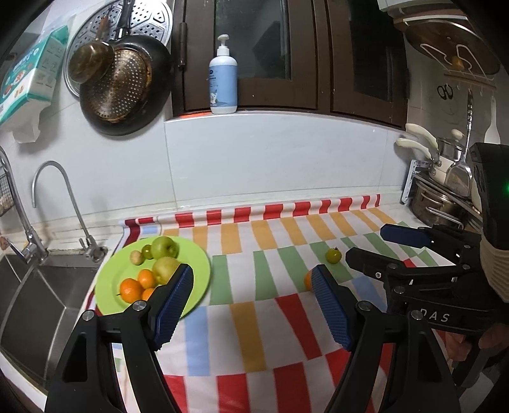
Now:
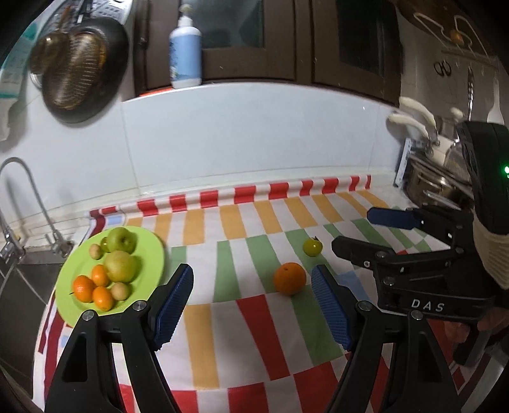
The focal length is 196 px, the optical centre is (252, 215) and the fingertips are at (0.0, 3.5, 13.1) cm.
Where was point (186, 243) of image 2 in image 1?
[225, 252]
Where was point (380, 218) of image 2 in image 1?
[393, 236]
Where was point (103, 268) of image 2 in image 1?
[152, 272]
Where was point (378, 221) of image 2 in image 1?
[391, 238]
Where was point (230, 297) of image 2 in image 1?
[269, 296]
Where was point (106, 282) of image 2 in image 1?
[154, 285]
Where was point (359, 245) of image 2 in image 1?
[372, 256]
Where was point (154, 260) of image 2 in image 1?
[198, 266]
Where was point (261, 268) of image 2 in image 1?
[293, 273]
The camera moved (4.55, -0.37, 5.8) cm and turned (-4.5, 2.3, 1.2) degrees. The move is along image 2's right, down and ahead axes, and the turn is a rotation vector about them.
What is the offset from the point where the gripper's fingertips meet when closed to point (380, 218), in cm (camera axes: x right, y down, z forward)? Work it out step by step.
Match in image 1: (393, 236)
Lens distortion: too large to triangulate
Depth by eye ≈ 16.5 cm
Right of the camera ≈ 12.8 cm
Down from the camera ≈ 0.3 cm
Offset = (right, down, depth) - fingertips = (12.8, 0.3, 16.5) - (0.0, 3.5, 13.1) = (12.8, -3.2, 3.4) cm
Between the fingers? no
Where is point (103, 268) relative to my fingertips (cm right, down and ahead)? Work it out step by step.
Match in image 1: (152, 272)
Lens distortion: too large to triangulate
Depth by eye ≈ 21.6 cm
Right of the camera ≈ -21.5 cm
Down from the camera ≈ 7.6 cm
Offset = (right, down, depth) - fingertips = (-21.5, 7.6, 21.6) - (0.0, 3.5, 13.1) = (-21.5, 4.1, 8.5) cm
Between the fingers? no
